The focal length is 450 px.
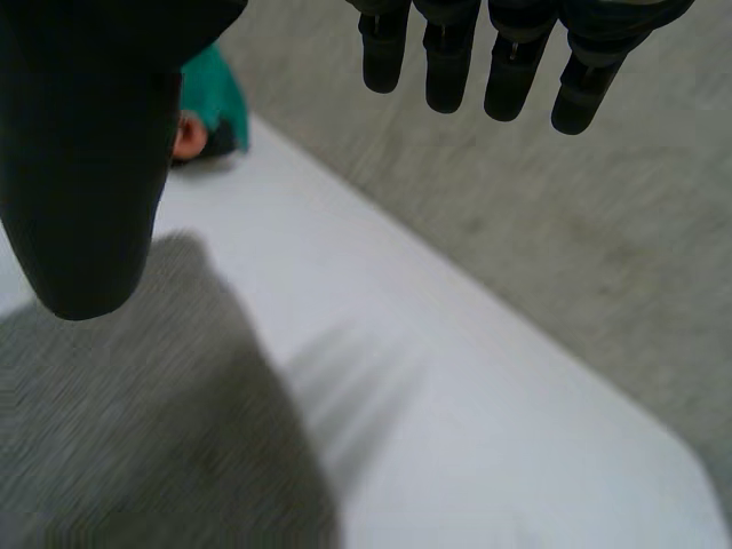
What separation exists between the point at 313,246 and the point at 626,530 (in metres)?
0.41

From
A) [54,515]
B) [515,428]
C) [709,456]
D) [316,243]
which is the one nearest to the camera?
[54,515]

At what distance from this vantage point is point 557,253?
2.118 feet

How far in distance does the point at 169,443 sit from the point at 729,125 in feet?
2.18

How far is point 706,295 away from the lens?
1.904 ft

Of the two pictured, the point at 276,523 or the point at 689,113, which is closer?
the point at 276,523

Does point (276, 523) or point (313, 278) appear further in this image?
point (313, 278)

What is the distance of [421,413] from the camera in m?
0.39

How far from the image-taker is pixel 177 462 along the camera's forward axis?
254 millimetres

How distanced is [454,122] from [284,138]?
30.0 cm

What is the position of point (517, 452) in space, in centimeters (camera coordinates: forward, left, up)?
(41.4, -14.4, -16.8)

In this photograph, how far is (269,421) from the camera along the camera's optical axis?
1.002 ft

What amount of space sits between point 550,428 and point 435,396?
15.5 cm

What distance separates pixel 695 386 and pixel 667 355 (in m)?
0.06

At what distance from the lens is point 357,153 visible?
0.74 meters

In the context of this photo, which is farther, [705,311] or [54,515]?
[705,311]

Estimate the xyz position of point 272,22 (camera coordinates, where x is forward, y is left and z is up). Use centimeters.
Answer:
(74.3, 14.8, 41.3)

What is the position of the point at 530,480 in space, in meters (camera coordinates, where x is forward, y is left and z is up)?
(0.390, -0.147, -0.183)

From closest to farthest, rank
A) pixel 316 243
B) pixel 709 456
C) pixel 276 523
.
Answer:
pixel 276 523 → pixel 316 243 → pixel 709 456

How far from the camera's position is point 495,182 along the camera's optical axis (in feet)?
2.16

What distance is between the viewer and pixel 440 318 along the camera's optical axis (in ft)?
1.79

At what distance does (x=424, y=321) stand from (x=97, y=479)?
14.13 inches

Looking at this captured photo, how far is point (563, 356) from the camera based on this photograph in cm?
65.6
